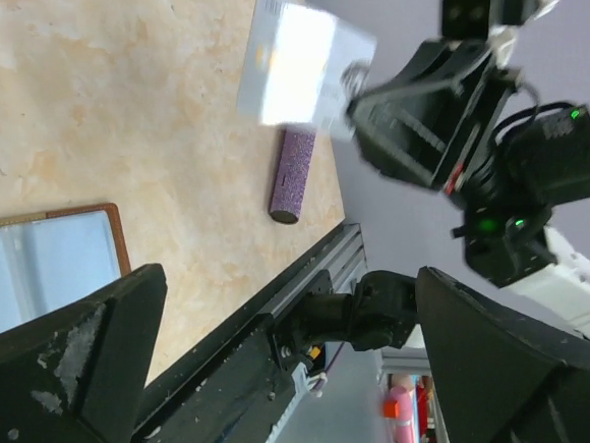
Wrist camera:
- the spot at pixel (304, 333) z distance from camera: 0.560 metres.
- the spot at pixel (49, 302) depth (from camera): 0.260 metres.
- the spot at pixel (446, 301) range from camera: 0.120 metres.
